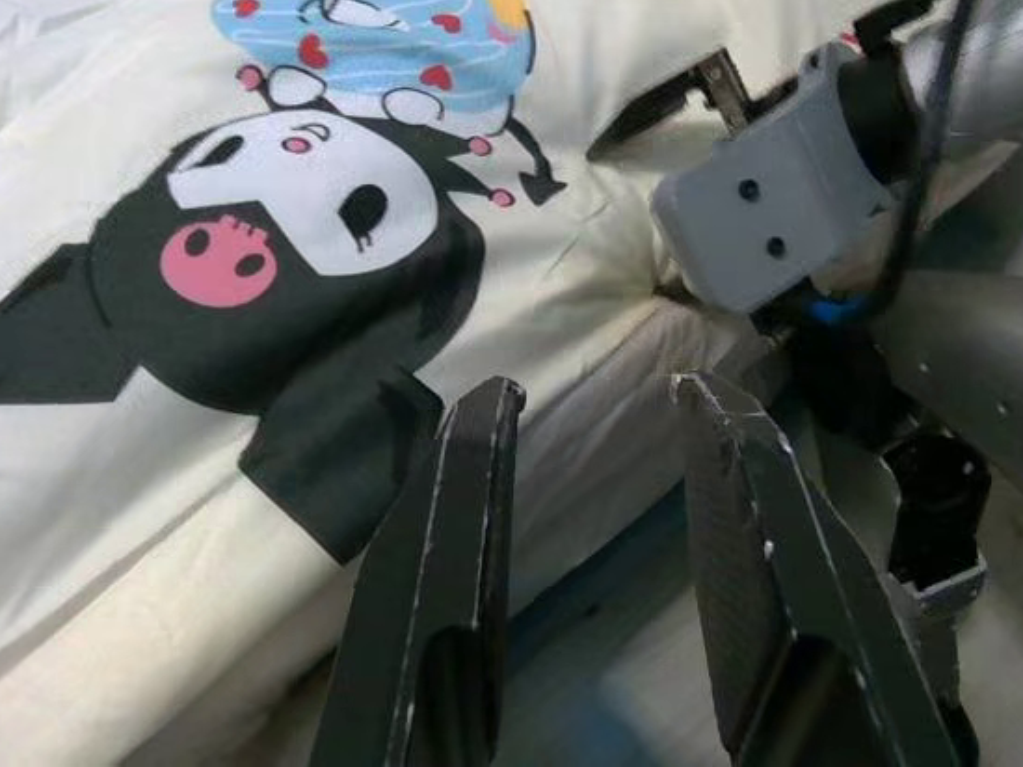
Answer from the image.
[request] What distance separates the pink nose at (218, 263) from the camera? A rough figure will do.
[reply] 26 cm.
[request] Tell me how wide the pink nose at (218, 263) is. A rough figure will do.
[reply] 3 cm.
